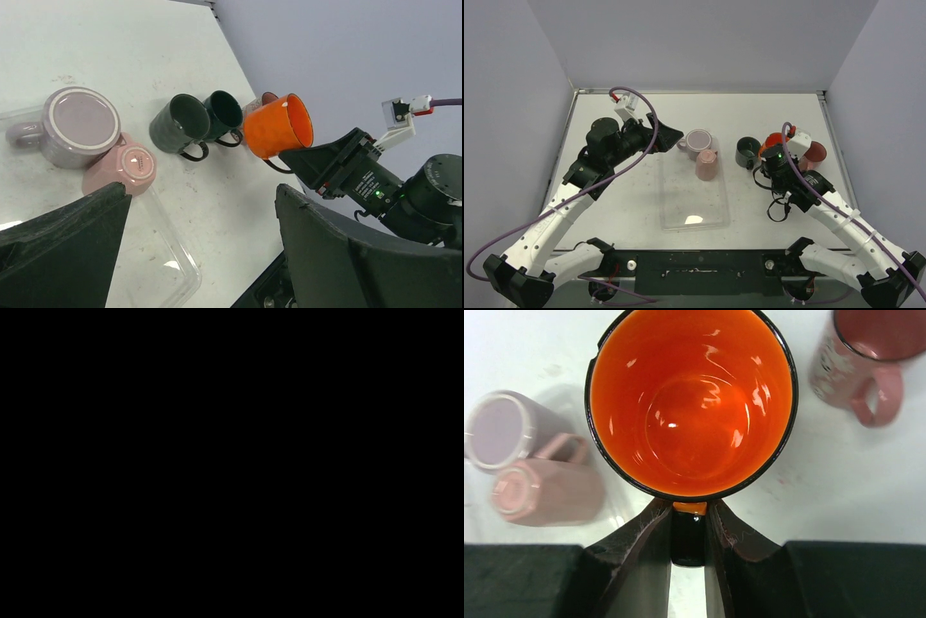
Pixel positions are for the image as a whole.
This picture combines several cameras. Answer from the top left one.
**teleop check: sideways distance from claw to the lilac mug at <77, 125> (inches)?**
left 6.8in

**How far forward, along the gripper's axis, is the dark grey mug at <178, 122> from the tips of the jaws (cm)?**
29.7cm

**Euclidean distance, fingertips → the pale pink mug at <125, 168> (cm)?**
23.3cm

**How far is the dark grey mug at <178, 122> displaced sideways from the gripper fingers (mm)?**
left 57mm

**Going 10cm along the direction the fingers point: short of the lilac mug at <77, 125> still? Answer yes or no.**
yes

